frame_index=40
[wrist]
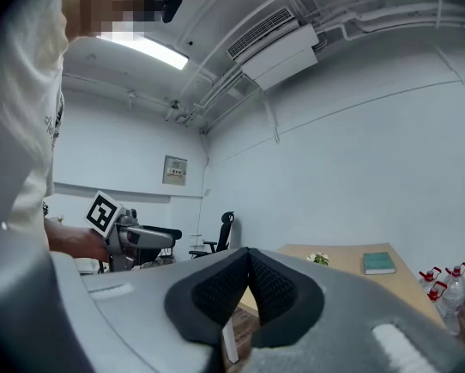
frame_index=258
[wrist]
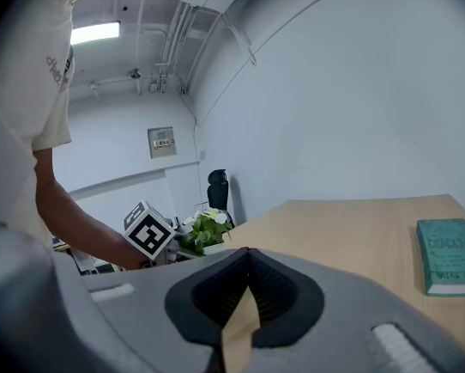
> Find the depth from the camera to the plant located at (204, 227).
0.28 m
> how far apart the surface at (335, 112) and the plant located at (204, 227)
0.86 m
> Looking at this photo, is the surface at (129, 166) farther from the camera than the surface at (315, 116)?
yes
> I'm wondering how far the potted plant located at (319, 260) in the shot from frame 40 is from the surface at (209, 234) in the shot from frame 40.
2.27 m
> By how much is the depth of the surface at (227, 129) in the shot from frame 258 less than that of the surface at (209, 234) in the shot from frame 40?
1.01 m
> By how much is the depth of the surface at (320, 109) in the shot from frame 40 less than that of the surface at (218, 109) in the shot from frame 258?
0.43 m
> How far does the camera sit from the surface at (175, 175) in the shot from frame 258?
2.25 m
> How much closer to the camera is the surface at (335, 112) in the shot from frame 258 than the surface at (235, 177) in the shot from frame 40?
1.56 m
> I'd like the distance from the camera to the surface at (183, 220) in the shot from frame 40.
2.40 m
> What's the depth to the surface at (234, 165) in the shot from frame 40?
2.17 m
